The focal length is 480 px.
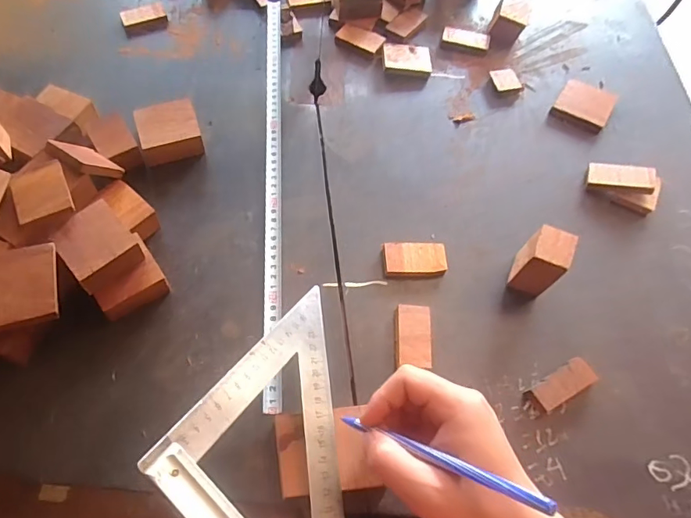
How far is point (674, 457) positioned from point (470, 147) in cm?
32.0

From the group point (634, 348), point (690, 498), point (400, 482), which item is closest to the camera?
point (400, 482)

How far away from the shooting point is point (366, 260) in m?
0.449

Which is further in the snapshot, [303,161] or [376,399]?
[303,161]

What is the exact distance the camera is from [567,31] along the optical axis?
0.638 m

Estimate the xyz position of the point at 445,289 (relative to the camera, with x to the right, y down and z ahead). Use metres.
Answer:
(0.086, 0.028, 0.448)

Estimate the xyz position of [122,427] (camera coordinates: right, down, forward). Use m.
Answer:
(-0.176, 0.133, 0.353)

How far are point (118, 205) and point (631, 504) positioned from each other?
1.539 feet

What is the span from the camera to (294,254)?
442 millimetres

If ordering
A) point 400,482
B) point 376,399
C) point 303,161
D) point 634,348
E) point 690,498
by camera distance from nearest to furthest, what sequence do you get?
point 400,482 < point 376,399 < point 690,498 < point 634,348 < point 303,161

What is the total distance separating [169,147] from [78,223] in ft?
0.421

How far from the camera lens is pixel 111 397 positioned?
14.18 inches

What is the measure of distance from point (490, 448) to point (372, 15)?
1.696 feet

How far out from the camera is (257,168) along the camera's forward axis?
0.480 metres

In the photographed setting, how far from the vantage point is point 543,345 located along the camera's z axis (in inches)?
17.11

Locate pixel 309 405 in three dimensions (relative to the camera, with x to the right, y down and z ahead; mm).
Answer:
(-27, 106, 344)

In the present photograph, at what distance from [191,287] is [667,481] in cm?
39.9

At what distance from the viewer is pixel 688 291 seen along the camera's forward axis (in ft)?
1.551

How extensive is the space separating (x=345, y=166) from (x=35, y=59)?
39.5cm

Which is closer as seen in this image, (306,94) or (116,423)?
(116,423)

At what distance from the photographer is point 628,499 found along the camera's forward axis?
0.383m

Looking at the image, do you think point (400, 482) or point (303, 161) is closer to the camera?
point (400, 482)

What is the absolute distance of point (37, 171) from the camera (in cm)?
37.4
